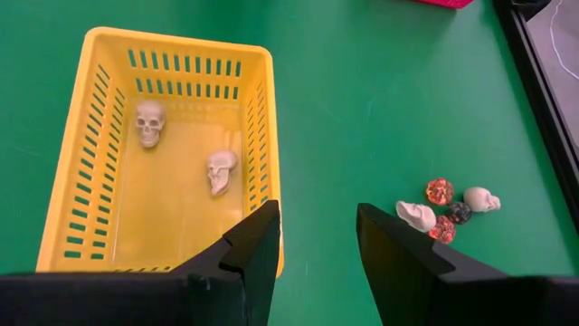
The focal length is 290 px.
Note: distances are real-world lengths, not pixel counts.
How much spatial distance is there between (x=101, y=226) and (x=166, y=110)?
0.096m

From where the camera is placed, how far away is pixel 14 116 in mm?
203

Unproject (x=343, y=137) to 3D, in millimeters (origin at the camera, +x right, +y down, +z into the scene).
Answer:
(47, -25, 269)

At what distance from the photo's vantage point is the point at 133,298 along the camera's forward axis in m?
0.035

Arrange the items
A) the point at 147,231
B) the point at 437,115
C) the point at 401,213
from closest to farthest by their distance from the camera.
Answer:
the point at 147,231, the point at 401,213, the point at 437,115

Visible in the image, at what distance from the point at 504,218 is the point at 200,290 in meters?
0.339

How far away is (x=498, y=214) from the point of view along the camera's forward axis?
0.955ft

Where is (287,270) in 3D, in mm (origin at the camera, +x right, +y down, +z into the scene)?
(-4, 79, 220)

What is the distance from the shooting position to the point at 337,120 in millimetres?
273

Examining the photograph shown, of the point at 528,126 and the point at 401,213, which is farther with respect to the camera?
the point at 528,126

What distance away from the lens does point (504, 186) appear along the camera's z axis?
0.999 ft

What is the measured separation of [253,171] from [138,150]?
8.7 cm

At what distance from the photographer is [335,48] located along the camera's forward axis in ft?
0.999

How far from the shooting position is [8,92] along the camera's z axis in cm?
20.7

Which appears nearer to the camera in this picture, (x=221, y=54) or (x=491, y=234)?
(x=221, y=54)

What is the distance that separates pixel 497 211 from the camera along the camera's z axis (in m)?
0.292

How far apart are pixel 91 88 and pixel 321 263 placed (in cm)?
19.5

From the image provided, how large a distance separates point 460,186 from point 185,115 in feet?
0.863

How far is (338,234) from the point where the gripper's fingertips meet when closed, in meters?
0.140

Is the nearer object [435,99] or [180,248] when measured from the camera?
[180,248]

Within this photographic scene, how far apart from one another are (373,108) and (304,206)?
12.3 centimetres

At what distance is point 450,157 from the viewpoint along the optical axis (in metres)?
0.295

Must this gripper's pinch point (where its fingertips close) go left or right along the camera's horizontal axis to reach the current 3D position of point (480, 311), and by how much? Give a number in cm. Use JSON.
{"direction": "right", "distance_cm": 1.8}

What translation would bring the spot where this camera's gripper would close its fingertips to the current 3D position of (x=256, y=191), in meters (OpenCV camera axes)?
(-0.035, 0.000, 0.092)

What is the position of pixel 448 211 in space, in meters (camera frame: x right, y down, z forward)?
(0.144, 0.043, 0.270)

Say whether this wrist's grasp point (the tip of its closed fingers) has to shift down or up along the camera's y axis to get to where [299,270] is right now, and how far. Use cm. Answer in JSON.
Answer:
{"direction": "down", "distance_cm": 6.2}

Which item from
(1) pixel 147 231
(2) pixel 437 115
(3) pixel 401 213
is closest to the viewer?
(1) pixel 147 231
